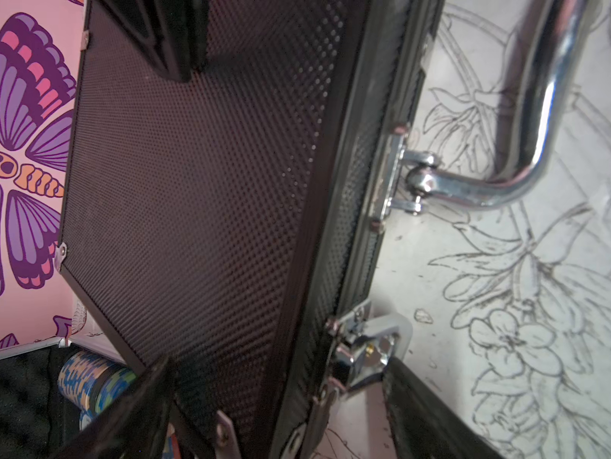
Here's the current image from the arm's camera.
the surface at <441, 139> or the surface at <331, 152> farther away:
The surface at <441, 139>
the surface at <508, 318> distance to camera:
3.8 inches
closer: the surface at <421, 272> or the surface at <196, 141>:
The surface at <196, 141>
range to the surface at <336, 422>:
5.0 inches
